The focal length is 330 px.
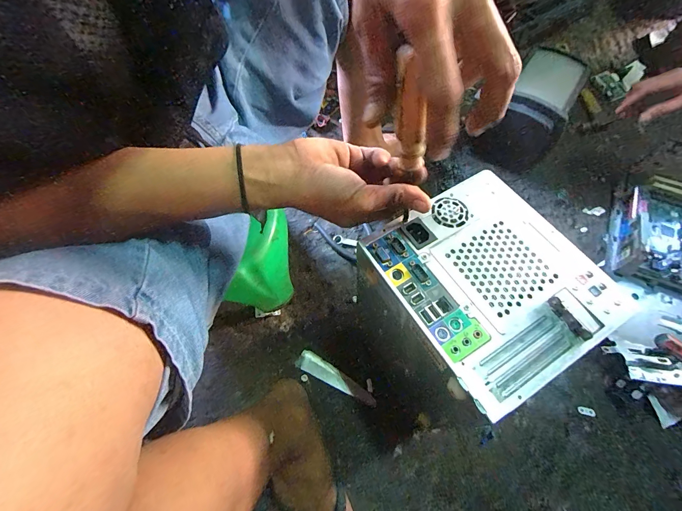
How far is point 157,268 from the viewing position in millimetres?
261

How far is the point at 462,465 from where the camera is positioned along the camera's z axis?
0.499 metres

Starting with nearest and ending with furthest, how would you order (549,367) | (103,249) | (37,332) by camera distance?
(37,332) < (103,249) < (549,367)

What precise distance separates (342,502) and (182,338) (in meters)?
0.346

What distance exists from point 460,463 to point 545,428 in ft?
0.482

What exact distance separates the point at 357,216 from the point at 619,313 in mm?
248

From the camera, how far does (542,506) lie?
1.543 ft

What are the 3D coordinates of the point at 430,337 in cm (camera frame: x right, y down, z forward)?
(7.8, 7.1, 28.9)

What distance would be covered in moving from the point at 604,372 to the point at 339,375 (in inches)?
16.71

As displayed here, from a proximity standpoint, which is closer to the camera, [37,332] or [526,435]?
[37,332]

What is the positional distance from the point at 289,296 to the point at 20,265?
1.328ft

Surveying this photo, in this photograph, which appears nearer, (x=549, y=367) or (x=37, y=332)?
(x=37, y=332)

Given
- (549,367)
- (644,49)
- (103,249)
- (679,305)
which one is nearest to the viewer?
(103,249)

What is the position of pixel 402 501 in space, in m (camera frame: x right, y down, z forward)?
(0.091, 0.360, 0.487)

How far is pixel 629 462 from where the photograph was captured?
19.51 inches

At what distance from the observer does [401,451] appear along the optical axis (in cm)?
50.9

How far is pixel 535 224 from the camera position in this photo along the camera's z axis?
1.115 ft

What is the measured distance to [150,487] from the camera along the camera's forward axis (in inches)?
6.94

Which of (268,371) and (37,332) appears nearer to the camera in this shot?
(37,332)

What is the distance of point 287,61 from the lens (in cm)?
41.0

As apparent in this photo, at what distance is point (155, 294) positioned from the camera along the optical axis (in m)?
0.242

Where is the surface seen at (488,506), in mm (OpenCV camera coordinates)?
(213, 362, 480)

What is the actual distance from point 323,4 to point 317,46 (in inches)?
1.75
